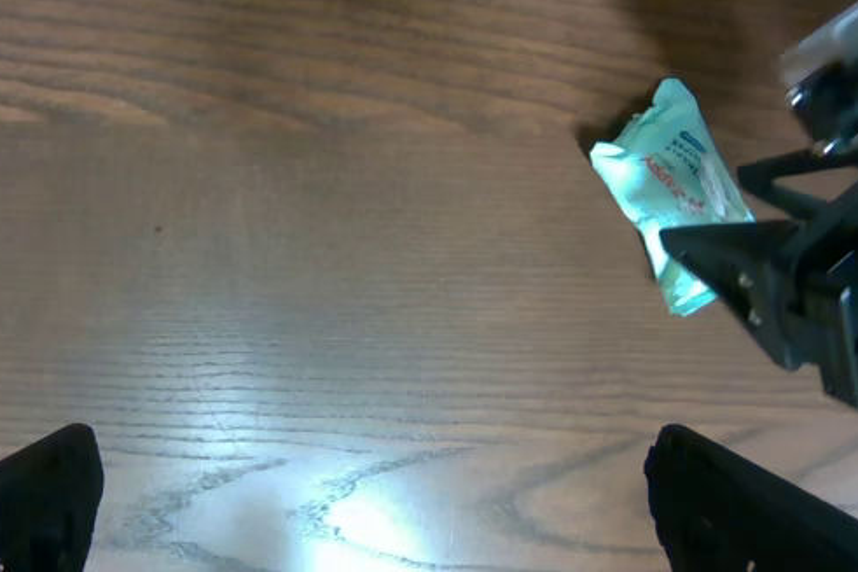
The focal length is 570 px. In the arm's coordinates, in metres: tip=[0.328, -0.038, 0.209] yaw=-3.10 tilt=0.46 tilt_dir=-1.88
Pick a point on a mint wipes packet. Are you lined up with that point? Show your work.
Mint wipes packet: at (663, 168)
Going straight down, the gripper lands at: (299, 308)
Offset right in the image ≈ 0.192 m
Offset up in the image ≈ 0.078 m
Image right, in the arm's axes = (cos(yaw), sin(yaw)) = (cos(-3.10), sin(-3.10)) = (-0.999, -0.042)
Image up, in the arm's axes = (-sin(yaw), cos(yaw)) = (0.042, -0.999)
Move = offset right × image right + offset up × image up = 0.192 × (-0.999, -0.042) + 0.078 × (0.042, -0.999) = (-0.189, -0.086) m
New position = tip + move = (0.328, -0.038) + (-0.189, -0.086) = (0.139, -0.124) m
Length of the move = √((-0.189)² + (-0.086)²) = 0.208 m
Lined up (within 0.02 m)? 0.208 ≥ 0.02, so no
